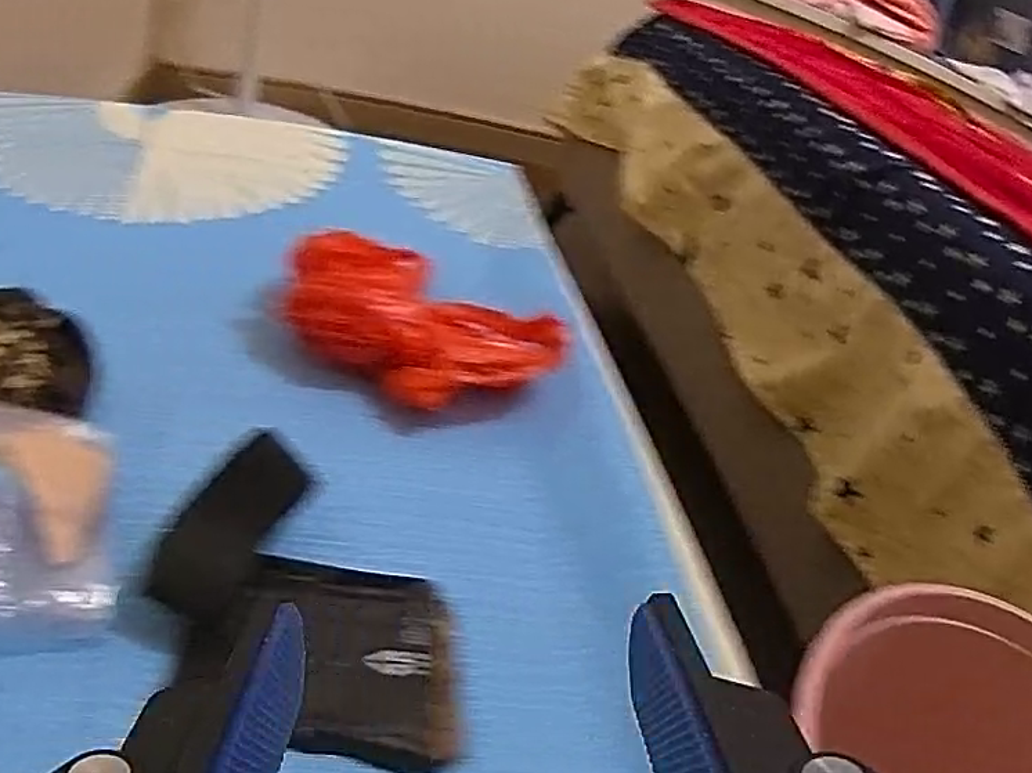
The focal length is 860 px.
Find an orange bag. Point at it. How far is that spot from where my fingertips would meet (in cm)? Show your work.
Where the fingertips would meet: at (469, 624), depth ≈ 13.1 cm
Orange bag: at (357, 313), depth ≈ 33.8 cm
Forward = object depth - fingertip depth = 33.8 - 13.1 = 20.7 cm
Right of the fingertips ≈ -4.5 cm
Down from the fingertips ≈ -7.0 cm
Straight-line distance = √(forward² + right² + down²) = √(20.7² + (-4.5)² + (-7.0)²) = 22.3 cm
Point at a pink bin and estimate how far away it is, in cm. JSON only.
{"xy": [941, 686], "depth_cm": 36.0}
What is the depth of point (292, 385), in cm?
34.9
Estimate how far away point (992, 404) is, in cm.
44.2
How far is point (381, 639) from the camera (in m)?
0.248
